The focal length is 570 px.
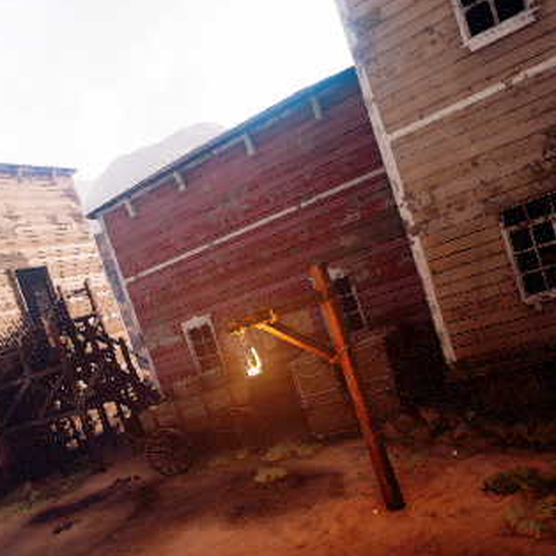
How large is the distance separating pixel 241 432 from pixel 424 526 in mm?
6382

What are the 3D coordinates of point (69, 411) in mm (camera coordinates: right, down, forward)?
(-6111, 3926, 15645)

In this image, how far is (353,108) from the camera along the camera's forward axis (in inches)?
514

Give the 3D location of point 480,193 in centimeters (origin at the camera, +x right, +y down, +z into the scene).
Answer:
(306, -121, 942)

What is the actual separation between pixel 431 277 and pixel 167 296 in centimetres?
803

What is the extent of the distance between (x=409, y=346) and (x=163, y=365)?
694cm

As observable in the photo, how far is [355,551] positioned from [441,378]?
700cm

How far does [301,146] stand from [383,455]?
27.0ft

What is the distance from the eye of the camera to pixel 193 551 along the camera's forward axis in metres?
7.79

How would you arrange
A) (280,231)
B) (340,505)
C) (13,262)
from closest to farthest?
(340,505) → (280,231) → (13,262)

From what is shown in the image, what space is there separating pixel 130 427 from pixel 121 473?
220cm

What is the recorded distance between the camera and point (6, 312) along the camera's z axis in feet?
61.9

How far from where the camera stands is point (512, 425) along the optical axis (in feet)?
29.8

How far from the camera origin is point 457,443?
923 cm

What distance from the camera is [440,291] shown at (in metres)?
9.79

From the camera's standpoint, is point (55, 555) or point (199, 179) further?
point (199, 179)

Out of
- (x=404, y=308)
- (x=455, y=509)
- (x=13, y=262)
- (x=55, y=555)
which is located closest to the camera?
(x=455, y=509)

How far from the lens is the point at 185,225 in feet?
49.4

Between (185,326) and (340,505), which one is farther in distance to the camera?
(185,326)

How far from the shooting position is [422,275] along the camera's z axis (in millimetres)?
9845

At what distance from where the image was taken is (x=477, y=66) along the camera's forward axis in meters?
9.30

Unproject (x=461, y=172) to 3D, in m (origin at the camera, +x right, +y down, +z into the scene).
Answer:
(2.78, -1.55, 9.52)

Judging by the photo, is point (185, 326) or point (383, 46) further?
point (185, 326)
